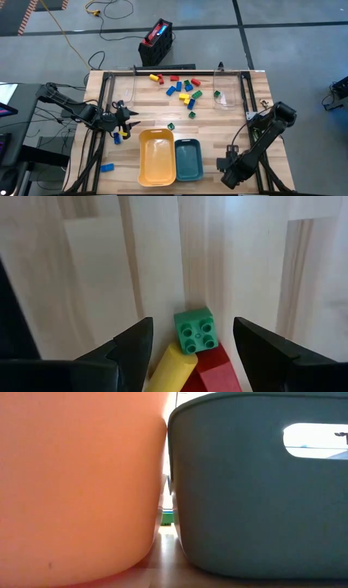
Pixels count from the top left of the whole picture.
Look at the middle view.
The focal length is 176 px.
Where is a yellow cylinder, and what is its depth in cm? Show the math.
Pixel: (171, 367)
Endpoints: (157, 365), (185, 382)
Size in pixels = sqrt((185 - 157)**2 + (382 - 365)**2) = 33 px
Physical size ~ 3.0 cm
Distance = focal length * physical size / size in pixels = 176 * 3.0 / 33 = 16.0 cm
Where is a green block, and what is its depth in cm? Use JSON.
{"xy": [194, 329], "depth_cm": 14.8}
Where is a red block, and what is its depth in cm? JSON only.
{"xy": [217, 370], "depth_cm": 15.4}
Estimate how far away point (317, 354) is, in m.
0.062
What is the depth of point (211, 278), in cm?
15.2
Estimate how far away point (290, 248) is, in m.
0.149
